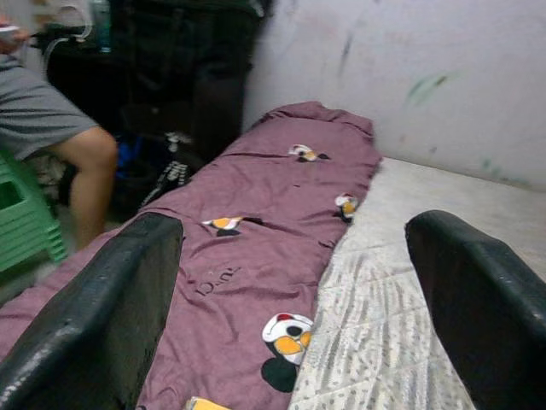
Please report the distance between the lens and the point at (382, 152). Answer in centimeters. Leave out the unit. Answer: 133.8
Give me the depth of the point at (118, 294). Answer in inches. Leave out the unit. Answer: 2.5
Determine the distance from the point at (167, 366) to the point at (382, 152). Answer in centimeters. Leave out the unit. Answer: 112.2
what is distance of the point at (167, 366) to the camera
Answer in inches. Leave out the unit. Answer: 17.6
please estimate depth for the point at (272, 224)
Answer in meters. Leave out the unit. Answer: 0.767
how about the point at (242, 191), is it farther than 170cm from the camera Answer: no
